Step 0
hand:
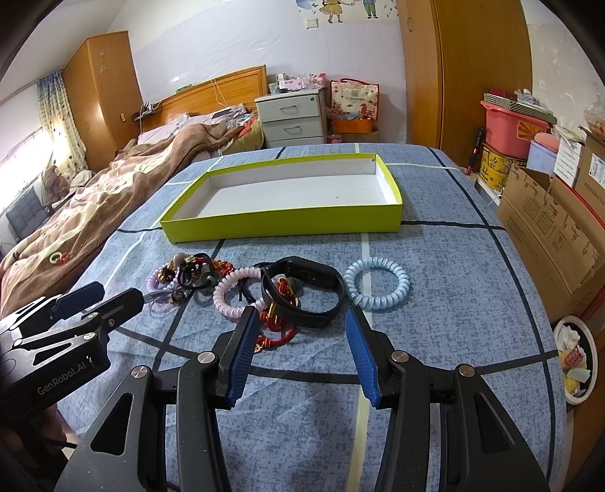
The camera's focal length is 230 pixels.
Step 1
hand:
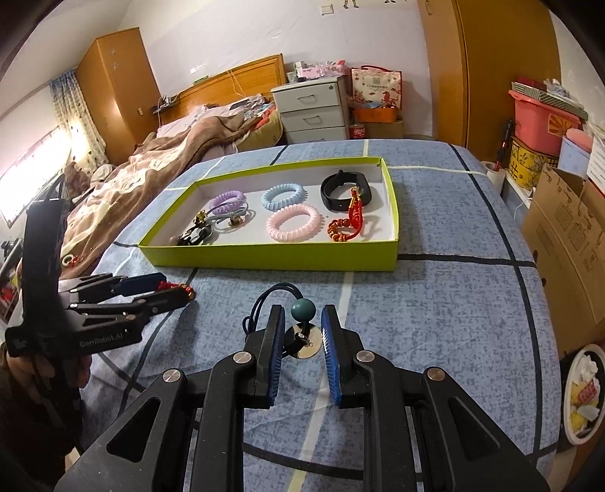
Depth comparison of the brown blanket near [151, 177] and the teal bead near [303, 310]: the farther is the brown blanket.
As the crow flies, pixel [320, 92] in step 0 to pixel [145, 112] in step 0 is 1.75 meters.
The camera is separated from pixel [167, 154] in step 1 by 1.09 meters.
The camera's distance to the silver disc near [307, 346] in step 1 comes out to 0.11 meters.
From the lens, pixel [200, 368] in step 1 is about 0.15 meters away.
